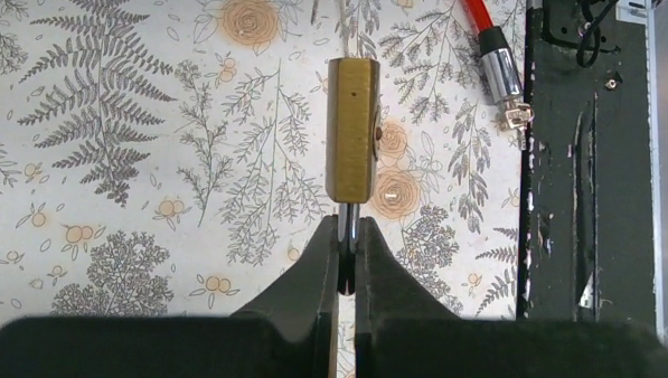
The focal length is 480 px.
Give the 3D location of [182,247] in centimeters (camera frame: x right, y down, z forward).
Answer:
(-10.3, 4.0, 33.7)

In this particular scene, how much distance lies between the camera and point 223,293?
33.8 centimetres

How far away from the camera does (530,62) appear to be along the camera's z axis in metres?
0.406

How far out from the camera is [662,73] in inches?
16.82

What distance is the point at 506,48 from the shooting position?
1.250ft

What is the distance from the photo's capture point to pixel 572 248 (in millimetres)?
390

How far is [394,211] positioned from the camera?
1.204ft

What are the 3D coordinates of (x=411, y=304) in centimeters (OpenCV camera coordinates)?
(1.3, 2.0, 8.2)

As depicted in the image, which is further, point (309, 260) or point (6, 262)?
point (6, 262)

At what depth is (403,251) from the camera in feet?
1.195

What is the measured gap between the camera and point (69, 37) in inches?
13.44

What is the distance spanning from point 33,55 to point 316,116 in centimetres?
20.0

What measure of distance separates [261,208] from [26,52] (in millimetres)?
194

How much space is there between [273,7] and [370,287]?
0.328m

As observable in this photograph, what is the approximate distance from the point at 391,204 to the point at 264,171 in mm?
98

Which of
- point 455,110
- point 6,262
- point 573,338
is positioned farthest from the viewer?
point 455,110

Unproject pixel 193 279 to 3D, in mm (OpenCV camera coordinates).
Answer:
(-95, 61, 336)

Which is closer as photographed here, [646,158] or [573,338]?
[573,338]

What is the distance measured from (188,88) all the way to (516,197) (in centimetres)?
26.9

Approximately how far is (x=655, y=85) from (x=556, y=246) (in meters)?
0.187

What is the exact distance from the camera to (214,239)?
34.1 cm

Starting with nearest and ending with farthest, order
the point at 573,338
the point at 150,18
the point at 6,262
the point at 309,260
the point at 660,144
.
the point at 573,338 < the point at 309,260 < the point at 6,262 < the point at 150,18 < the point at 660,144

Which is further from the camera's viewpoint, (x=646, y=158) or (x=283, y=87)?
(x=646, y=158)
